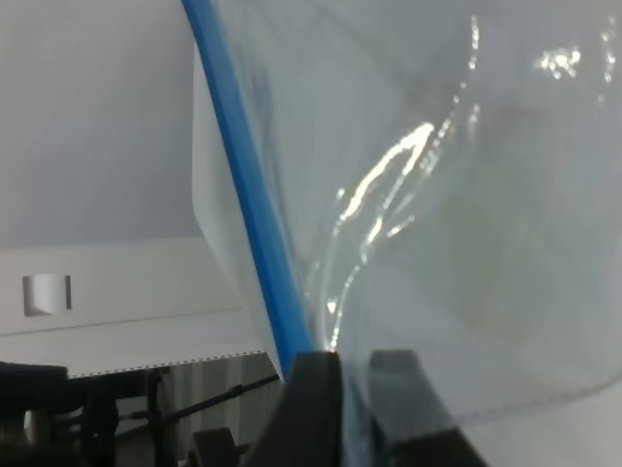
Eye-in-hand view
**What's the camera's distance to pixel (170, 88)? Answer in mm.**
900

**Pixel (64, 302) and pixel (311, 395): which is further from the camera?**
pixel (64, 302)

**Estimate depth: pixel (180, 79). Answer in mm.**
897

**Estimate the camera's range to pixel (115, 60). Answer in mm.**
861

**What's the length of the vector from pixel (115, 60) to pixel (310, 435)? Answer in mm.**
815

**From this vantage point, how far off is pixel (310, 435)? Answer in mm.**
94

**From pixel (65, 132), how far is pixel (311, 395)? Answer in mm.**
859

**Where along the depth axis is pixel (65, 132), counting from the camera? Answer in mm.**
912

